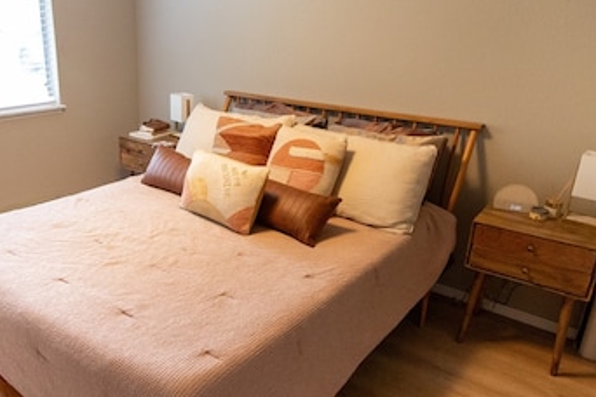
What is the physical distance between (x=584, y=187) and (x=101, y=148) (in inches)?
125

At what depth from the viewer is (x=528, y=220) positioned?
2.50 meters

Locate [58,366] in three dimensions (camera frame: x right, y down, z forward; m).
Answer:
(-0.72, 0.51, 1.40)

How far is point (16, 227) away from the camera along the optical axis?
2063 millimetres

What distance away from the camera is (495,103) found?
272 centimetres

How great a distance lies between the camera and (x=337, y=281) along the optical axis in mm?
1910

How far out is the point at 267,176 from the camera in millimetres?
2331

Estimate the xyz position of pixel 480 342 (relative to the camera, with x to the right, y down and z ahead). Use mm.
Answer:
(878, 720, 2695)

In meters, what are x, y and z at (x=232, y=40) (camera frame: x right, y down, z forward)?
(-0.46, -1.07, 3.42)

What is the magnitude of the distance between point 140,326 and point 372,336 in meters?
0.97

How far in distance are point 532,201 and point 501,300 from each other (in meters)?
0.62

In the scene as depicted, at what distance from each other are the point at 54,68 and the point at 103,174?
94 cm

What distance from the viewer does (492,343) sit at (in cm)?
269

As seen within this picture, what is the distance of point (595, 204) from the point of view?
257cm

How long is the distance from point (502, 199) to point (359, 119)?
87 cm

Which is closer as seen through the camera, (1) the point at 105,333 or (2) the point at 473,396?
(1) the point at 105,333

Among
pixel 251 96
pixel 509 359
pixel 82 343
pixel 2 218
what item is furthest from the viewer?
pixel 251 96

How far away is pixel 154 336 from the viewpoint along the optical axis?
143cm

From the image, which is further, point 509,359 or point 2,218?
point 509,359

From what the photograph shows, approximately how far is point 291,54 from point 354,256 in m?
1.60

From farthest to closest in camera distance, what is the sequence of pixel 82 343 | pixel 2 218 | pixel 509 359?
pixel 509 359
pixel 2 218
pixel 82 343

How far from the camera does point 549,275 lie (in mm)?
2368

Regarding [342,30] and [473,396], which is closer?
[473,396]
